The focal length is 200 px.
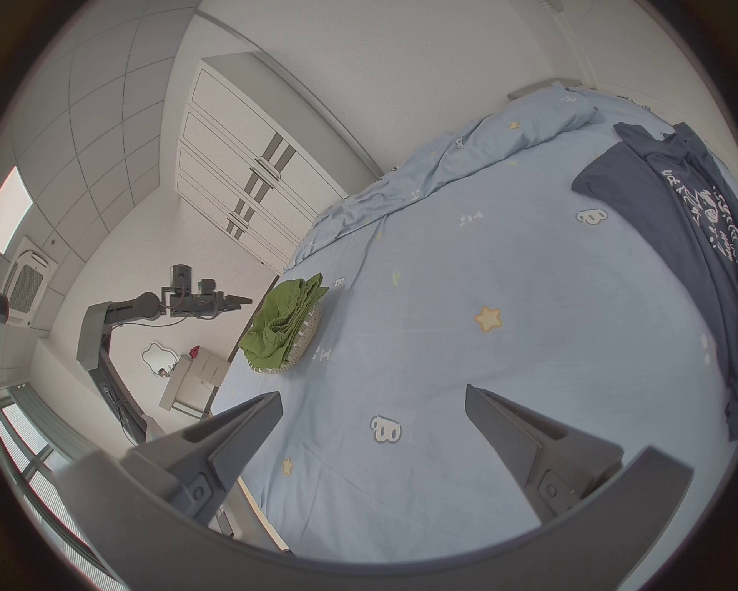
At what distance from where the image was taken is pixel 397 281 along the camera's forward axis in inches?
16.32

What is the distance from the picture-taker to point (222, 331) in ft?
8.42

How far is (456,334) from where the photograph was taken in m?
0.26

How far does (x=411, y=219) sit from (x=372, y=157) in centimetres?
131.7

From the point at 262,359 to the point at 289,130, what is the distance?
1350mm

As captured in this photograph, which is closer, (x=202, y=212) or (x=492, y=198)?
(x=492, y=198)

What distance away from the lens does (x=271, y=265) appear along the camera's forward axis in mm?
2330

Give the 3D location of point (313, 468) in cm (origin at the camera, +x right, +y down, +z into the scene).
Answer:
(-9.1, 28.2, 25.9)

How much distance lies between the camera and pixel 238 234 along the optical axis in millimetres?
1964

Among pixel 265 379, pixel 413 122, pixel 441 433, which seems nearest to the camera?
pixel 441 433

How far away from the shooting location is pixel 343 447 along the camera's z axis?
0.840ft

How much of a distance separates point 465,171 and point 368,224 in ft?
1.29

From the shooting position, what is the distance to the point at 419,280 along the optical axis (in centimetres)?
37.1

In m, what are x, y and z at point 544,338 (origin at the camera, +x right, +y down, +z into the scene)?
(0.196, 0.047, 0.174)

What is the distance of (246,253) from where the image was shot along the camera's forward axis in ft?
7.45

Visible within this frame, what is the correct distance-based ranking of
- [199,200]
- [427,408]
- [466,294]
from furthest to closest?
[199,200], [466,294], [427,408]

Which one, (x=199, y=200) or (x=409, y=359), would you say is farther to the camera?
(x=199, y=200)

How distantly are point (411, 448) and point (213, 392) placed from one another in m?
3.79

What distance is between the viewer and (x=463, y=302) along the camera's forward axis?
0.28 m

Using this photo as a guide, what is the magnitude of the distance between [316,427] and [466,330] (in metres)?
0.30

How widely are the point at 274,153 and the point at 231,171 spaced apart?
524 millimetres

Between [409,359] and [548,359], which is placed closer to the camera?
[548,359]

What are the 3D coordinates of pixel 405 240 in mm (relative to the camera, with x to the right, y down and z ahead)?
(95, -141, 491)
